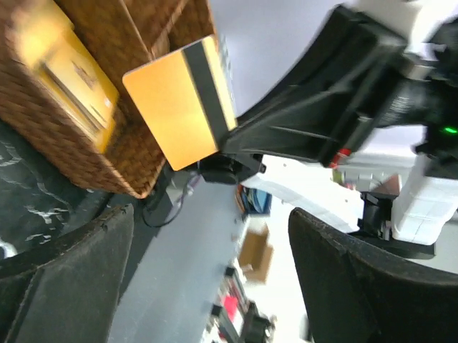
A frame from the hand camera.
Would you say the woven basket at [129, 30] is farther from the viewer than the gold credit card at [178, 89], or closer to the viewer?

farther

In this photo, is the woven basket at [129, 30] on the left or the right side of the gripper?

left

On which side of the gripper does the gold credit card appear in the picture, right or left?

left

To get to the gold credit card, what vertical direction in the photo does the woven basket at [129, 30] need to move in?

down

